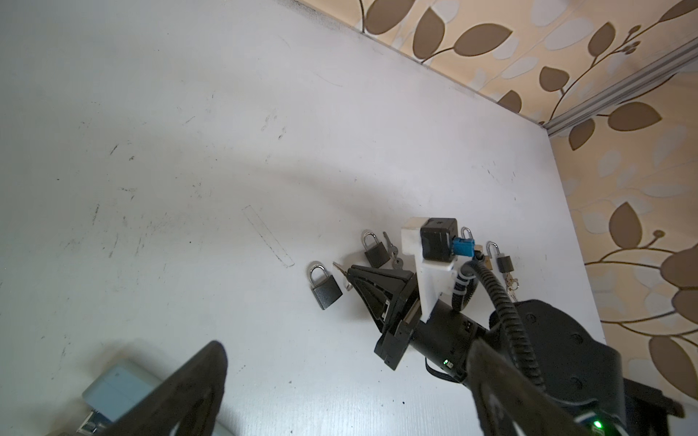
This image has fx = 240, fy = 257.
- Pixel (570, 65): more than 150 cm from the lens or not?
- No.
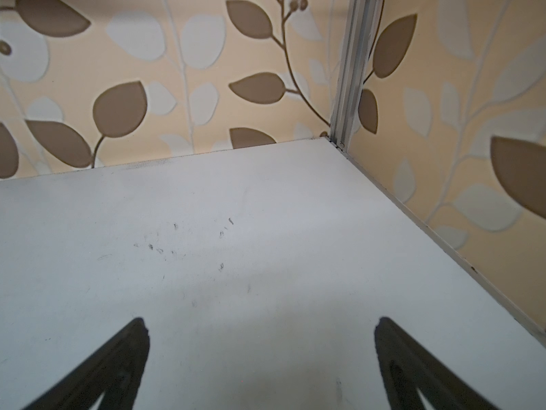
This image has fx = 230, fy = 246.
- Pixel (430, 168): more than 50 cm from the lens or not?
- No.
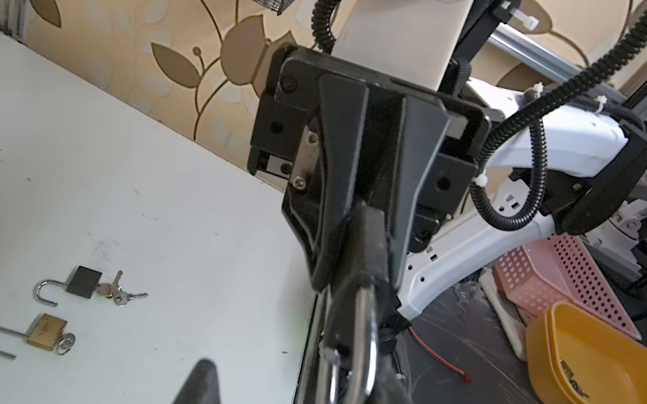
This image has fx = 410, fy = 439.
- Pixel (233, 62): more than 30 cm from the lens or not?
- Yes.
